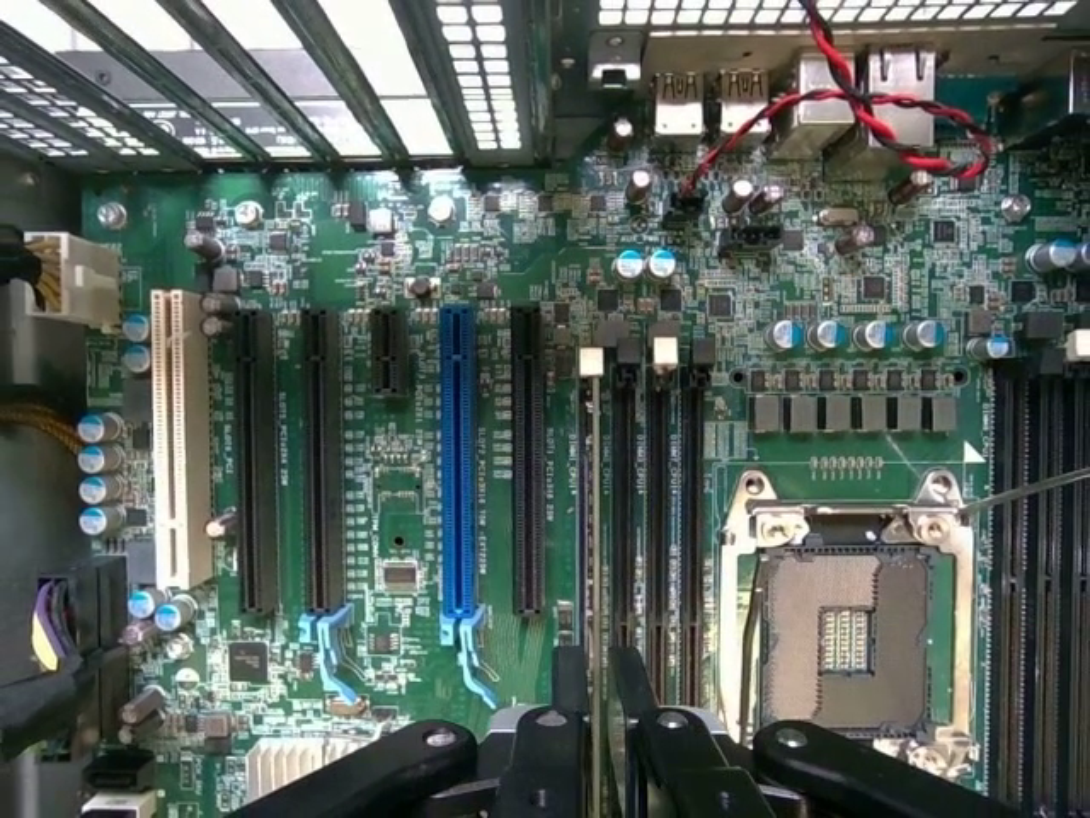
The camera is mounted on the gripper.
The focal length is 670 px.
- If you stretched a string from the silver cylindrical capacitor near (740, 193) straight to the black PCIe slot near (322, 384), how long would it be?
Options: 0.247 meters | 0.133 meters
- 0.133 meters
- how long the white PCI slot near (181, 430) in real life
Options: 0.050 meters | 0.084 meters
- 0.084 meters
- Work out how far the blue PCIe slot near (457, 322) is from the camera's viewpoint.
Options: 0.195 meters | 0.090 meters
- 0.195 meters
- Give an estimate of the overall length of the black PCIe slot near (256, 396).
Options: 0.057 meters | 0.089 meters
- 0.089 meters
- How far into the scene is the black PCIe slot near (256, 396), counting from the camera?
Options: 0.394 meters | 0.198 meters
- 0.198 meters
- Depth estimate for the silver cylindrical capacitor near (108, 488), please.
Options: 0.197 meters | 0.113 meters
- 0.197 meters
